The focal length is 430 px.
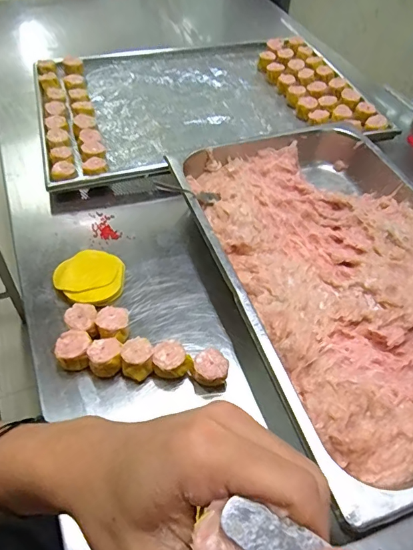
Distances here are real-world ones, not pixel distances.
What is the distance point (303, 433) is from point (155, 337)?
210 millimetres

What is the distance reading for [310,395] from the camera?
42.3 centimetres

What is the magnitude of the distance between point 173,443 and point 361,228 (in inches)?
19.73

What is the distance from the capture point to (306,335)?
460 mm

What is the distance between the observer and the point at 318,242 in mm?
598

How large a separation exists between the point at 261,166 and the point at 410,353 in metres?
0.349

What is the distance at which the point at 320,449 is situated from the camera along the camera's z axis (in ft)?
1.274

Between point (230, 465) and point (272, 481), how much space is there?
0.017 metres

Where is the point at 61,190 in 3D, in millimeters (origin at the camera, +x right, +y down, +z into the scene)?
(-223, -131, 662)

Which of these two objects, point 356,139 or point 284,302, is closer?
point 284,302

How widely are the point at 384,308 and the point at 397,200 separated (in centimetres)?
20.2

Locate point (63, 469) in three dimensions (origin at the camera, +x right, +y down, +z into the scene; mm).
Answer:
(-71, 97, 213)

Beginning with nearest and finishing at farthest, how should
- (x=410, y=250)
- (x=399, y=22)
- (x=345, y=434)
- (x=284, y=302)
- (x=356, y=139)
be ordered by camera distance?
(x=345, y=434) < (x=284, y=302) < (x=410, y=250) < (x=356, y=139) < (x=399, y=22)

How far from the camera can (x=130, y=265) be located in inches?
23.39

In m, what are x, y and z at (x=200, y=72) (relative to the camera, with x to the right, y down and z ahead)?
(-0.014, -0.440, 0.935)

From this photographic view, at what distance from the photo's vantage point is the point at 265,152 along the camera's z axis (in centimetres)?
68.9

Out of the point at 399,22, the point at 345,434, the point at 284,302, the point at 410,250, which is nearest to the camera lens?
the point at 345,434

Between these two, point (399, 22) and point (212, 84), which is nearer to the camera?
point (212, 84)

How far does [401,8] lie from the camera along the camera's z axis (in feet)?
4.778

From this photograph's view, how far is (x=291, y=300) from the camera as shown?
49.8cm

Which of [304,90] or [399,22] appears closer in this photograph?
[304,90]

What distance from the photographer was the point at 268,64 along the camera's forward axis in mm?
930

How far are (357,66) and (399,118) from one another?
0.272 m
